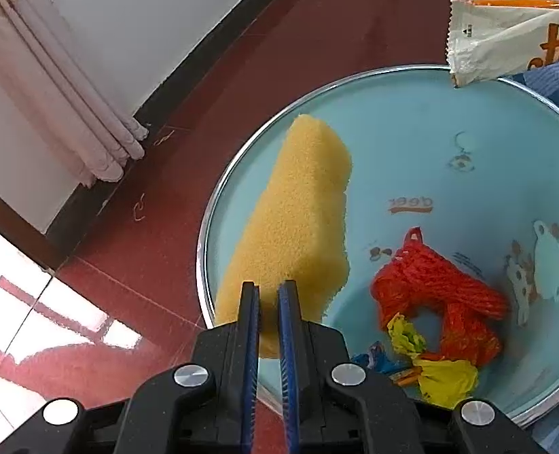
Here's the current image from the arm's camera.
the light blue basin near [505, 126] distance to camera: 9.4 inches.
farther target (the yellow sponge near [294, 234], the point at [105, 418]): The yellow sponge near [294, 234].
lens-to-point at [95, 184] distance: 43.5 inches.
